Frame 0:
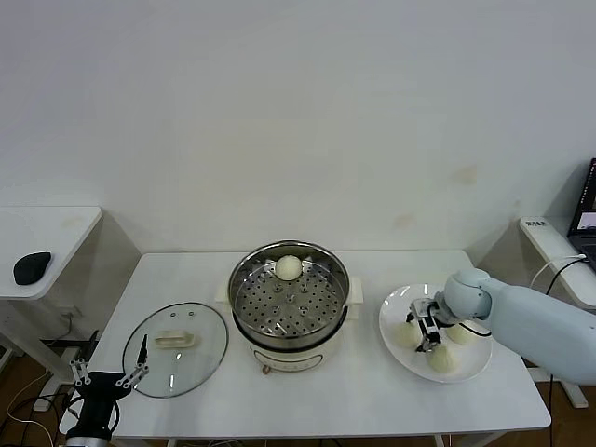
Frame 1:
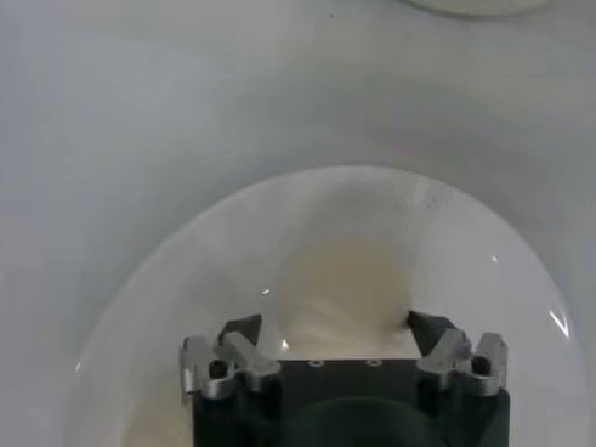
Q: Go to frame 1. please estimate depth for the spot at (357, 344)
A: ~241 mm.
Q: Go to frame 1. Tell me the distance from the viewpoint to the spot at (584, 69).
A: ~280 mm.
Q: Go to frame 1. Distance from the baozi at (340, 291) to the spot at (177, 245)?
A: ~97 mm.
